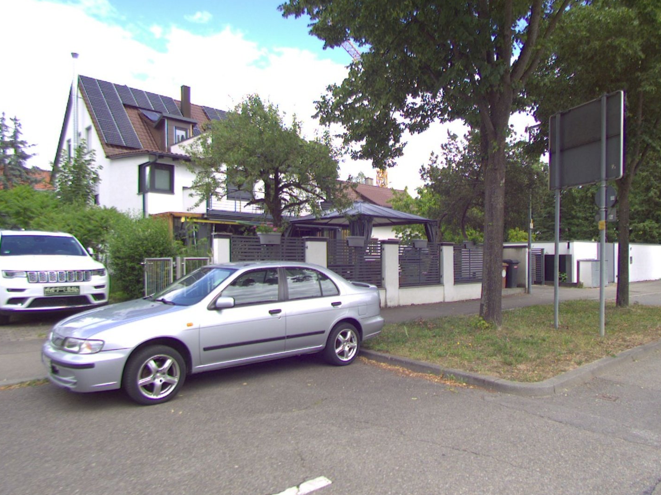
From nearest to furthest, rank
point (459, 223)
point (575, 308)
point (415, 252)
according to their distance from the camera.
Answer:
point (575, 308) < point (415, 252) < point (459, 223)

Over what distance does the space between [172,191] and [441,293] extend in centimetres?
1238

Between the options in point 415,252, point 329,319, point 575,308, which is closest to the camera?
point 329,319

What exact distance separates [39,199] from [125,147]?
951 cm

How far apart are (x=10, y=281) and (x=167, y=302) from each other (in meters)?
4.98

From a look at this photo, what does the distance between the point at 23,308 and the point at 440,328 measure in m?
7.32

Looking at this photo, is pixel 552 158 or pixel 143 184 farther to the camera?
pixel 143 184

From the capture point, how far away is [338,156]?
1193 centimetres

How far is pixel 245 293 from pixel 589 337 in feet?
18.4

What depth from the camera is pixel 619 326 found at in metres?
8.73

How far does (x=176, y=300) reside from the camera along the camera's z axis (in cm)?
524

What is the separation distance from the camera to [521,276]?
17.3m

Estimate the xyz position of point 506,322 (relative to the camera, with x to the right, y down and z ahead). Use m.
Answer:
(3.55, 1.44, 9.17)

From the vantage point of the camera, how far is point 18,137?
123ft

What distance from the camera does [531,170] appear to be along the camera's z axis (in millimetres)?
14986

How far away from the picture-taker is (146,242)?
34.6ft

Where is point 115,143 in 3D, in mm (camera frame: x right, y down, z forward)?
(-10439, -4894, 22949)

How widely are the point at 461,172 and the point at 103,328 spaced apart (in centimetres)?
1361

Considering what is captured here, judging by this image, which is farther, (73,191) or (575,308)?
(73,191)

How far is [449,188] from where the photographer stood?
53.5 ft

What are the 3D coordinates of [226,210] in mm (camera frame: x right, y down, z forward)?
(-4294, -1486, 19450)

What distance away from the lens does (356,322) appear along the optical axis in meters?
6.67

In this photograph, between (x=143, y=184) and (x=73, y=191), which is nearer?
(x=73, y=191)
